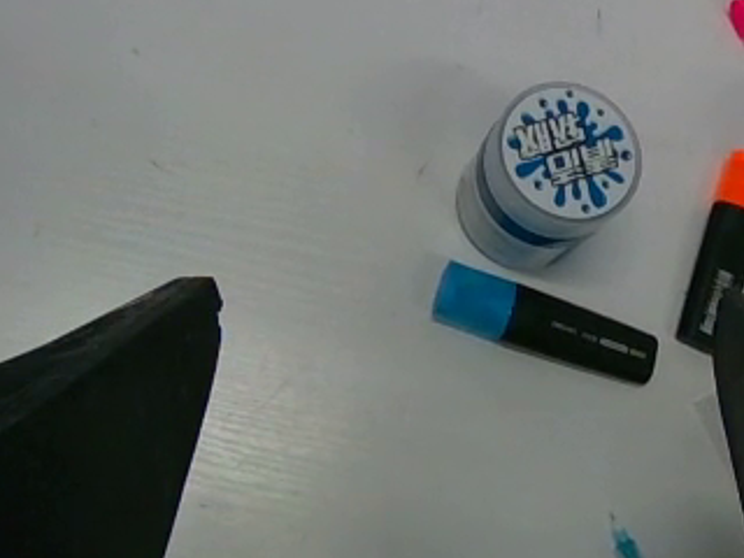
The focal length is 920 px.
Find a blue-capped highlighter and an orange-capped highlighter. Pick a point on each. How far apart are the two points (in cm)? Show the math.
Blue-capped highlighter: at (542, 322), depth ≈ 40.4 cm
Orange-capped highlighter: at (728, 247), depth ≈ 44.3 cm
Gap across the image ≈ 9.7 cm
Depth gap = 44.3 - 40.4 = 3.9 cm
Straight-line distance = sqrt(gap across the image^2 + depth gap^2) = sqrt(9.7^2 + 3.9^2) = 10.5 cm
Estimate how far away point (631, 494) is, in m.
0.41
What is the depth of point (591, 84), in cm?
47.1
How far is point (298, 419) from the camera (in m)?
0.38
